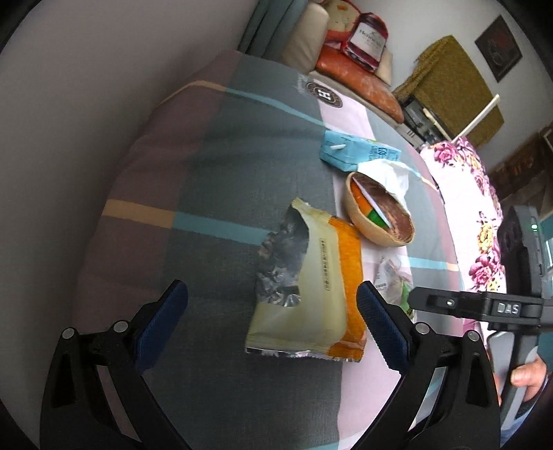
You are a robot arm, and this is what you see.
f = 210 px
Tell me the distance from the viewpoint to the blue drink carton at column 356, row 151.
21.4 centimetres.

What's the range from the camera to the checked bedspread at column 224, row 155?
19.6 centimetres.

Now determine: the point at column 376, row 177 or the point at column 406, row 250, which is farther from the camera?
The point at column 406, row 250.

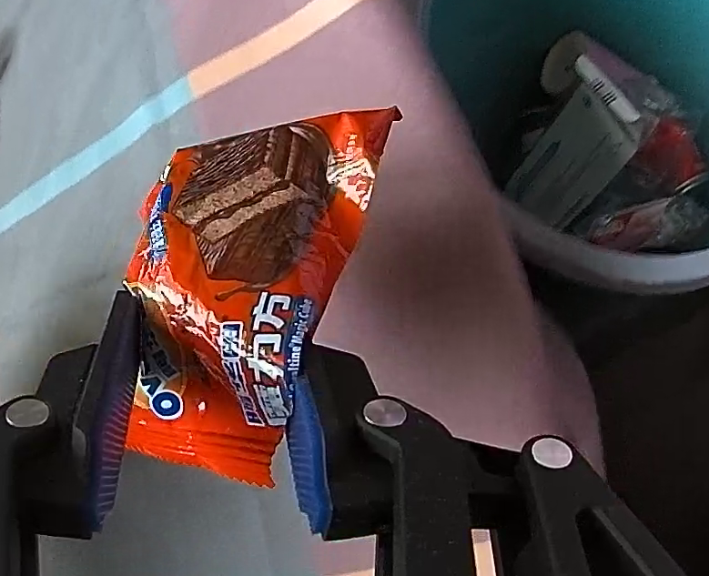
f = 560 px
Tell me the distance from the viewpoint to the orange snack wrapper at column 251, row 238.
11.2 centimetres.

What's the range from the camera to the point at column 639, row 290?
20.5 centimetres.

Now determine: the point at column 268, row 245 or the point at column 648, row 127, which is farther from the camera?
The point at column 648, row 127.

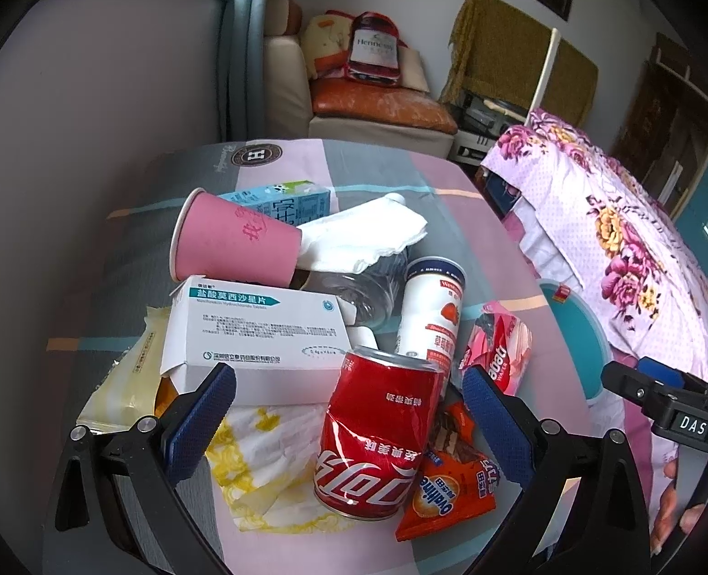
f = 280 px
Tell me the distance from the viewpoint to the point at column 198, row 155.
38.1 centimetres.

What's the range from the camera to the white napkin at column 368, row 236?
20.4 centimetres.

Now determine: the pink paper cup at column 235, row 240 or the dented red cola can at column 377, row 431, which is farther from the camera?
The pink paper cup.

